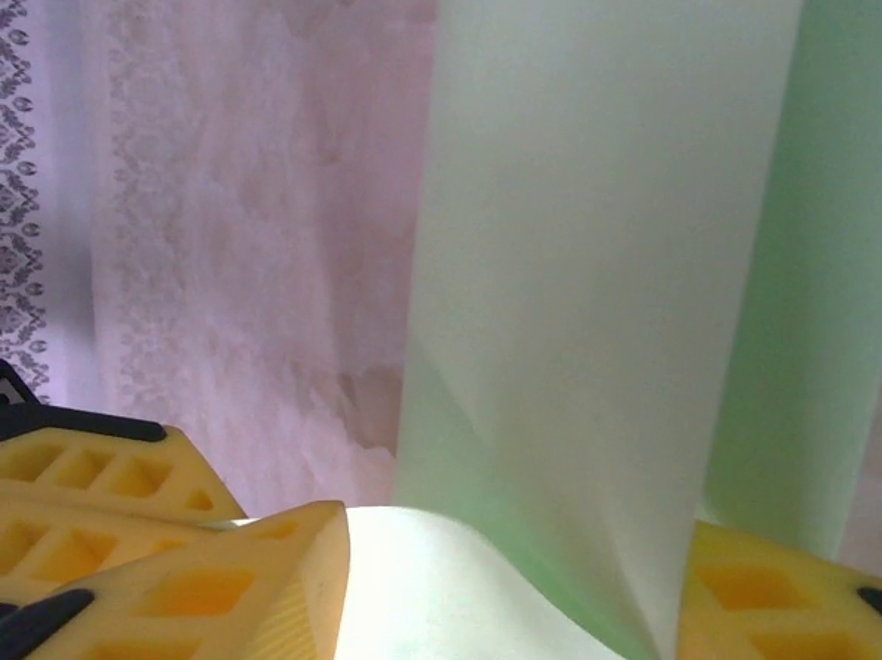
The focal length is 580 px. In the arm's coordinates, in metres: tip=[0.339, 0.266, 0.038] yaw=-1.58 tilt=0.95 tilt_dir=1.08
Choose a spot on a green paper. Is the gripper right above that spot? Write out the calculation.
Green paper: at (865, 102)
Going straight down, the gripper lands at: (566, 498)
Offset right in the picture ≈ 0.044 m
Offset up in the picture ≈ 0.062 m
Picture right, in the arm's axes = (cos(yaw), sin(yaw)) = (cos(-1.58), sin(-1.58)) = (-0.009, -1.000)
Picture up, in the arm's axes = (-sin(yaw), cos(yaw)) = (1.000, -0.009)
Move = offset right × picture right + offset up × picture up = 0.044 × (-0.009, -1.000) + 0.062 × (1.000, -0.009) = (0.062, -0.045) m
New position = tip + move = (0.339, 0.266) + (0.062, -0.045) = (0.401, 0.221) m
Length of the move = √(0.062² + (-0.045)²) = 0.077 m
Lined up (within 0.02 m)? 0.077 ≥ 0.02, so no
